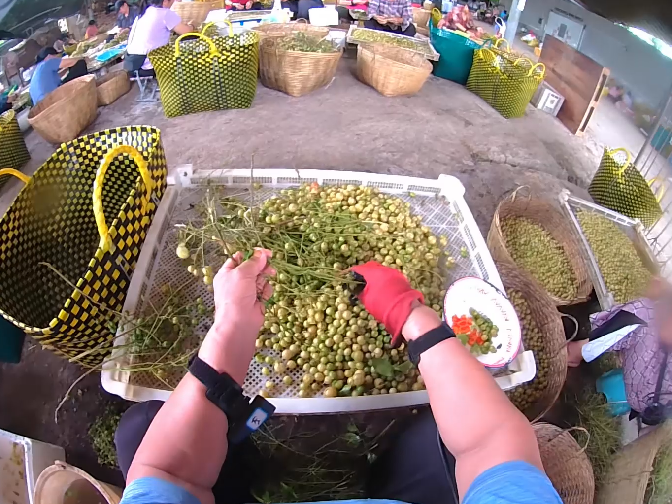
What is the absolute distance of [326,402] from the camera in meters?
0.434

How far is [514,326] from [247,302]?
1.734 feet

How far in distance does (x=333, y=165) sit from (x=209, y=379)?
1.253m

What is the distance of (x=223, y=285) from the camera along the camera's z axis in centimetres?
35.0

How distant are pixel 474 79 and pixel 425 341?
2.711 m

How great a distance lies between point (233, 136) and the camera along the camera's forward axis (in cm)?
152.2

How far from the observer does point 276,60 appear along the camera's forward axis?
1634 mm

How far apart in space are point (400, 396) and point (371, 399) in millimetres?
54

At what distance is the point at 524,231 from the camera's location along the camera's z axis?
43.33 inches

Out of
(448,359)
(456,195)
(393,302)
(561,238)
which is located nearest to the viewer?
(448,359)

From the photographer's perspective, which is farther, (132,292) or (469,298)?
(469,298)

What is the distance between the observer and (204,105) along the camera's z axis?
163.5cm

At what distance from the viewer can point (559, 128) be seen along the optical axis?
2257 mm

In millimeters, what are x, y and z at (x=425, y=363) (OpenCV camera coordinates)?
(118, 143, 362)

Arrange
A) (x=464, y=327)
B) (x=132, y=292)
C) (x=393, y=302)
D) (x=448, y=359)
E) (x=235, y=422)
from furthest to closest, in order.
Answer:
(x=464, y=327)
(x=132, y=292)
(x=393, y=302)
(x=448, y=359)
(x=235, y=422)

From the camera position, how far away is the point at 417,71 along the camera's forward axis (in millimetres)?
1876

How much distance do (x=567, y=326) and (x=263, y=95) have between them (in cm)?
214.0

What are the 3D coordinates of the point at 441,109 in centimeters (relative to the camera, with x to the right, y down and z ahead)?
(84.6, -113.3, 212.7)

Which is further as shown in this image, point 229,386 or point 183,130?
point 183,130

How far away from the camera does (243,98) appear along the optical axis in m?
1.643

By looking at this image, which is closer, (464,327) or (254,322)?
(254,322)

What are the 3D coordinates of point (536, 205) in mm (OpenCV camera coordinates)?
(1053, -253, 1325)

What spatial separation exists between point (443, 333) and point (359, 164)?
121.3 cm
